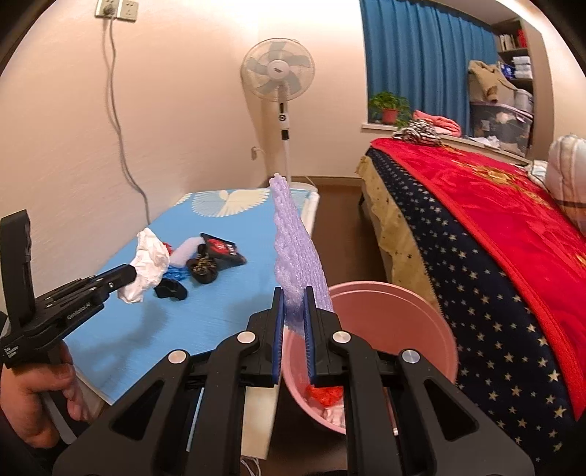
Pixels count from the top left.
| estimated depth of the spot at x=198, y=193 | 29.1 inches |
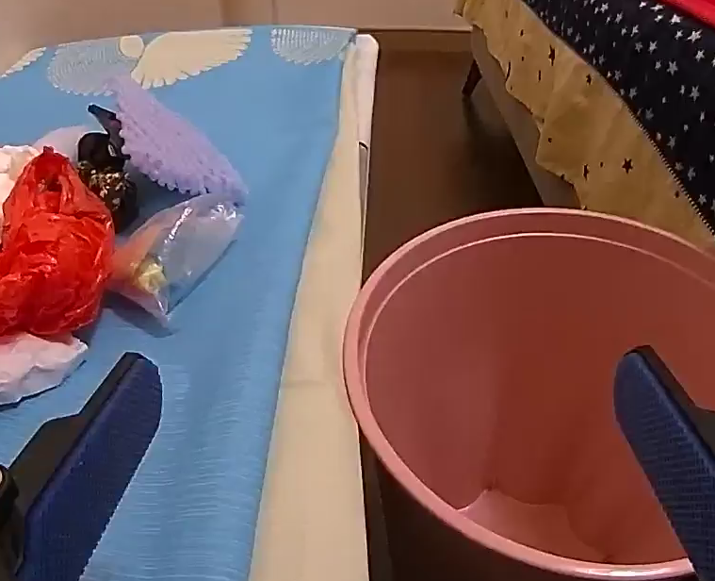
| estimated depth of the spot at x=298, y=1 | 61.2 inches |
